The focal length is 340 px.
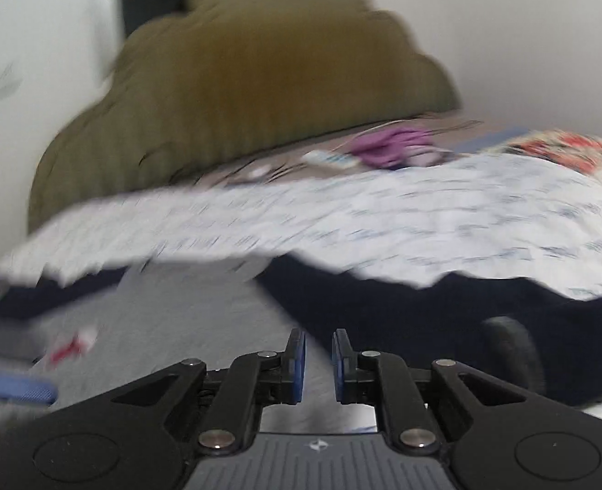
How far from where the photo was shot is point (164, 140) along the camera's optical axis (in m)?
1.00

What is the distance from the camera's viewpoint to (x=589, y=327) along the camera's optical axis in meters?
0.17

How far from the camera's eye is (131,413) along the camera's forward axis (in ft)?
0.19

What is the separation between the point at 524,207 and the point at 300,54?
42.66 inches

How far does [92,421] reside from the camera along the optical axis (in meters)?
0.05

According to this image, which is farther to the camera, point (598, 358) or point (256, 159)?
point (256, 159)

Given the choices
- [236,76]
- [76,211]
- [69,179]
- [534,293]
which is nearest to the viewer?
[534,293]

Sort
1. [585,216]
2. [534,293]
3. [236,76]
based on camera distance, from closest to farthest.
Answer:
1. [534,293]
2. [585,216]
3. [236,76]

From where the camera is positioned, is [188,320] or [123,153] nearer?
[188,320]

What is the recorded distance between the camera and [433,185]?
0.52 m

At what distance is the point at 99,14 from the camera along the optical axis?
2.592 ft

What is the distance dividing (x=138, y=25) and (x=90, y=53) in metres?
0.20

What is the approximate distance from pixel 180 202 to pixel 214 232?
0.20 meters

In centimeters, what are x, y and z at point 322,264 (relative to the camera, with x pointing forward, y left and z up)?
(36.3, -2.2, -2.1)

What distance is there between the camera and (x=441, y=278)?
0.964 ft

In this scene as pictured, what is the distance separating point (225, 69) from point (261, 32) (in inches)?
7.81

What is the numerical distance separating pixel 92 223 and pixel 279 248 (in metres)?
0.50

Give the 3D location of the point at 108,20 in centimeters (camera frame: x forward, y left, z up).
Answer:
(81.8, 64.4, 74.2)

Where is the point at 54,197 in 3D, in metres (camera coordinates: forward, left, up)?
(0.852, 0.763, 0.150)

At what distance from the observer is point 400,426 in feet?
0.19

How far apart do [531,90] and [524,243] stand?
5.316ft

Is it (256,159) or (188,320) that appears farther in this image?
(256,159)

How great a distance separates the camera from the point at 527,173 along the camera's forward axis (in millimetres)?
441
